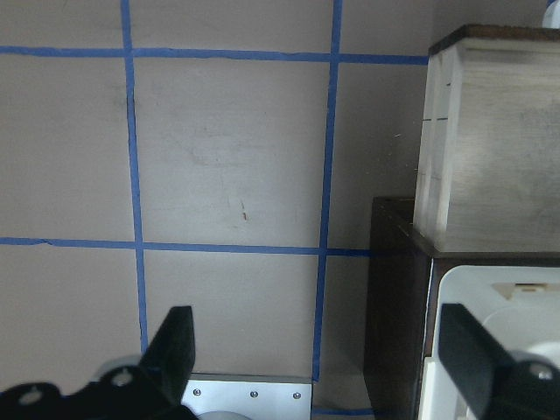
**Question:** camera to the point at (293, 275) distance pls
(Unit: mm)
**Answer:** About 540 millimetres.

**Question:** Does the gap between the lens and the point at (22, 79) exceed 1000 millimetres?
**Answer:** no

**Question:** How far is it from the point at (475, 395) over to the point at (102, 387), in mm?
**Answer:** Around 98 millimetres.

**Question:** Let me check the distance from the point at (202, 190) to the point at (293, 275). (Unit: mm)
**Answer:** approx 162 millimetres

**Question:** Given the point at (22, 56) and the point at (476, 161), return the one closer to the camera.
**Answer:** The point at (476, 161), by the look of it.

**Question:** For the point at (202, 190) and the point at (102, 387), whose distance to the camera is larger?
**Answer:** I think the point at (202, 190).

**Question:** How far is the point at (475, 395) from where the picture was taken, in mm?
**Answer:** The point at (475, 395) sits about 115 millimetres away.

